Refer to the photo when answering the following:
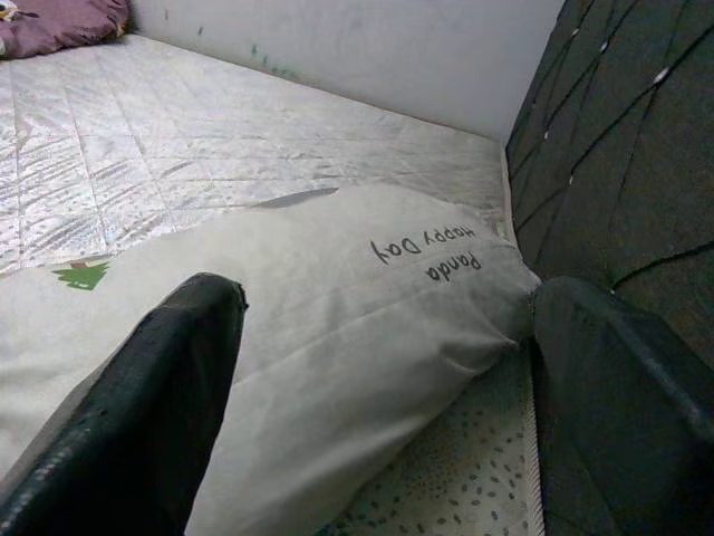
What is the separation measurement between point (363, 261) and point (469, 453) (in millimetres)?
234

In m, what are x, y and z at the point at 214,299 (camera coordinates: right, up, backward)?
(-0.026, -0.006, -0.082)

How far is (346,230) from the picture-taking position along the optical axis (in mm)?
460

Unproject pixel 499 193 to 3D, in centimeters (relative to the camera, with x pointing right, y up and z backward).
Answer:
(32.8, 16.6, -104.3)

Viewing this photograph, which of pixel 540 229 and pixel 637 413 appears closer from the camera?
pixel 637 413

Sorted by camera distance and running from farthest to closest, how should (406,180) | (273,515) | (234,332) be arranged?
(406,180) → (273,515) → (234,332)

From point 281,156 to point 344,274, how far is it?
0.624 metres

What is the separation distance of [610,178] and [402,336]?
34.5 cm

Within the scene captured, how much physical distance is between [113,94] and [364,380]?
1011 millimetres

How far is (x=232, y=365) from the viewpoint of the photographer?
0.314ft

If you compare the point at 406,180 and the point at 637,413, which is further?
the point at 406,180

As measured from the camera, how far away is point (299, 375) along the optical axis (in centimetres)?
32.9

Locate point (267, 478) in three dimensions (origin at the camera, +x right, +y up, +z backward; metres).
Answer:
(-0.056, -0.133, -0.284)

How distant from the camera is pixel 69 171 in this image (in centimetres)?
75.0

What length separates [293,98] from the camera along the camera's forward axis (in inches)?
50.21

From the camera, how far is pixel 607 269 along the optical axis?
1.564ft

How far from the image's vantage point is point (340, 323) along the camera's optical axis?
37.0cm

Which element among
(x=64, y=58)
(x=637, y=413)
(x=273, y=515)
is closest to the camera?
(x=637, y=413)

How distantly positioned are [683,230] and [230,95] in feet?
3.625

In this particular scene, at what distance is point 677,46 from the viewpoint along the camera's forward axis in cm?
47.9

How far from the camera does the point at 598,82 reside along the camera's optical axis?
0.683 metres

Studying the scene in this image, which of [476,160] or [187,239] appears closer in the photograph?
[187,239]

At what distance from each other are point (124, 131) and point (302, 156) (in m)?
0.359
